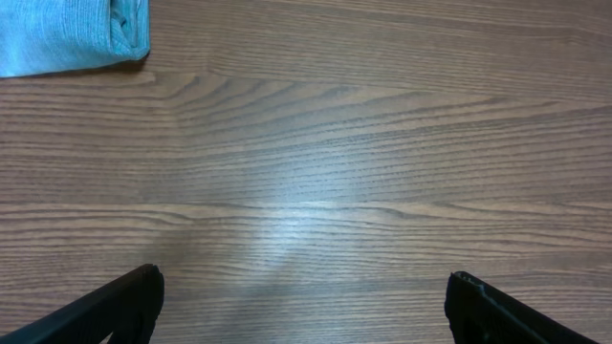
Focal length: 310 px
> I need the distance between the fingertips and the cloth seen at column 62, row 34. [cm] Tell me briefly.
It's 26.7 cm.
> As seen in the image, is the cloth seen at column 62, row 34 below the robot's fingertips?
No.
